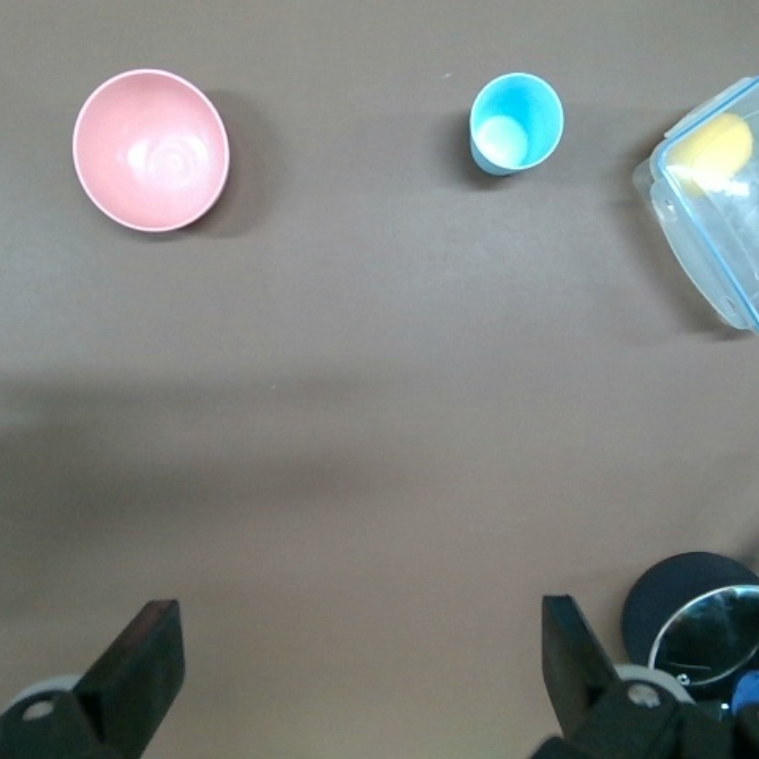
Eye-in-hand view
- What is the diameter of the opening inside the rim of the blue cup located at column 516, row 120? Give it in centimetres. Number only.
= 7.1
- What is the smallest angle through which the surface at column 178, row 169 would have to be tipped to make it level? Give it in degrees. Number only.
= 2
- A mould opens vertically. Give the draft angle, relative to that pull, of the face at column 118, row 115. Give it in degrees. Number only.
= 48
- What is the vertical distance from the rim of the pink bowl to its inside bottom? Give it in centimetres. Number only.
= 3.8
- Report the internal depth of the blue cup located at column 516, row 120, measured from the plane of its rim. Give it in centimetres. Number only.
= 6.9
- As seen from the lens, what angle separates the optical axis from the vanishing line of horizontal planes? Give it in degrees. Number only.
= 82
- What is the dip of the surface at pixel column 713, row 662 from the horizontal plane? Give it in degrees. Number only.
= 8
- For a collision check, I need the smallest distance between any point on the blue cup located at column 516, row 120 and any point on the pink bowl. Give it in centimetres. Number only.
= 21.1
